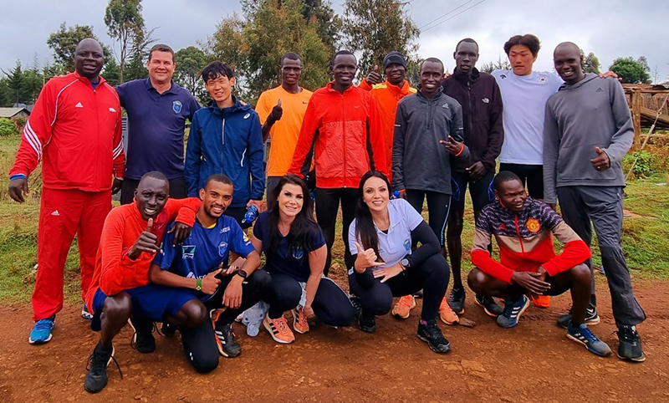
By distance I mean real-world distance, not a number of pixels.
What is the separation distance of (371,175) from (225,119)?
1.35 metres

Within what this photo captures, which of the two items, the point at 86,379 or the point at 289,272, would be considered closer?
the point at 86,379

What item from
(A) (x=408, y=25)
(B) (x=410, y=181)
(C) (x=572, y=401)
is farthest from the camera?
(A) (x=408, y=25)

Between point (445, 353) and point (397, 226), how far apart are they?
1056 mm

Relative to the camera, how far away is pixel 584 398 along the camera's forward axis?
304cm

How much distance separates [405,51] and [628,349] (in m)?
16.1

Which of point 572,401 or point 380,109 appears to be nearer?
point 572,401

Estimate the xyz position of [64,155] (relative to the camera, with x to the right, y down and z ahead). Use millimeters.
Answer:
(-2162, -372, 3836)

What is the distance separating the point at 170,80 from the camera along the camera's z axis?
4371 mm

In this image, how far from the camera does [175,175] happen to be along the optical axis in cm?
427

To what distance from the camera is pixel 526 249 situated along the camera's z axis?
13.3 feet

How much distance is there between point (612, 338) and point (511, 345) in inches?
35.1

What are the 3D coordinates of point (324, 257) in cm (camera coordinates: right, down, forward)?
(-8, 45, 384)

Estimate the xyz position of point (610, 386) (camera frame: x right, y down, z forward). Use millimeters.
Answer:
(1842, 1235, 3189)

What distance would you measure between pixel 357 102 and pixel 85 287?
2.91 meters

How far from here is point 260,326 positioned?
407 cm

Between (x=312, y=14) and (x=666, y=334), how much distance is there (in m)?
23.8

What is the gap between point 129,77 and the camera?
104 ft

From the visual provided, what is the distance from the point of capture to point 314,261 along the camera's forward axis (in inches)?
151

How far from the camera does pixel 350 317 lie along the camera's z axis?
12.6 feet

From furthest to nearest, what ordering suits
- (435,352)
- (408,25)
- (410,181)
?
(408,25) → (410,181) → (435,352)

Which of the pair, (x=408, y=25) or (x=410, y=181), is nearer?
(x=410, y=181)

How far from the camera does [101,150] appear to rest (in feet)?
13.1
